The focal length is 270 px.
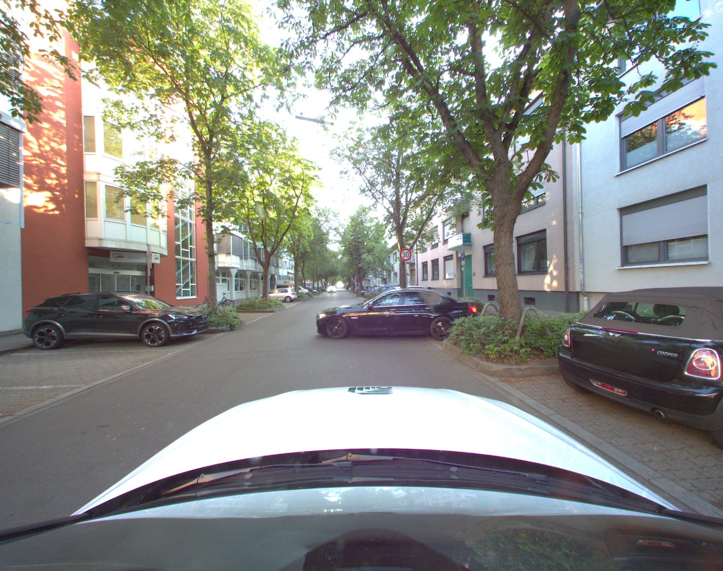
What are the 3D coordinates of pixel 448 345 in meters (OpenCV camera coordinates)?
(1.84, 1.36, 6.06)

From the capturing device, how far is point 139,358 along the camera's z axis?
250 inches

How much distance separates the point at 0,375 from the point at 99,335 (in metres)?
2.42

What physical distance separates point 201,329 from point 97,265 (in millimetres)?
12695

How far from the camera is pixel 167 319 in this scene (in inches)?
299

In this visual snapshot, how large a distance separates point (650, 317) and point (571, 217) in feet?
31.2

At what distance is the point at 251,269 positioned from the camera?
96.4 ft

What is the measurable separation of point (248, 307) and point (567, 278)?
16.9 meters

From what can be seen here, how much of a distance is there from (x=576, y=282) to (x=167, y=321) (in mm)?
13938

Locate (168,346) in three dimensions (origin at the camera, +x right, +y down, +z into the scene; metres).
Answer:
(-5.63, 1.75, 7.67)

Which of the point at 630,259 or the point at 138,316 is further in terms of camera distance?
the point at 630,259

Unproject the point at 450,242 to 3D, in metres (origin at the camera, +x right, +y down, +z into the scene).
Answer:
(6.36, -3.13, 20.50)

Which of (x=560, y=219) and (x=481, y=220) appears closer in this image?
(x=481, y=220)

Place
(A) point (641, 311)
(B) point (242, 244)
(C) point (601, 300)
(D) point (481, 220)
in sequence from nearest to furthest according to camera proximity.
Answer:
(A) point (641, 311) < (C) point (601, 300) < (D) point (481, 220) < (B) point (242, 244)

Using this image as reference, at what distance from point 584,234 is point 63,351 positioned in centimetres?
1665

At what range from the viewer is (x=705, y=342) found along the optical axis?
2.47m

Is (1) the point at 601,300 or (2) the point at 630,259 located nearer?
(1) the point at 601,300

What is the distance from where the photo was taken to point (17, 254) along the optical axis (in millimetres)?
9058

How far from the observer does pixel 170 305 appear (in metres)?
9.19

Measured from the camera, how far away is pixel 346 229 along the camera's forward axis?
31.2 meters

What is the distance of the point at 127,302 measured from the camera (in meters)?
7.65

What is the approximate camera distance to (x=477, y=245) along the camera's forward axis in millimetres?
17745

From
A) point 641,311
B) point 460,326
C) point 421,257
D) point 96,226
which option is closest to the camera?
point 641,311
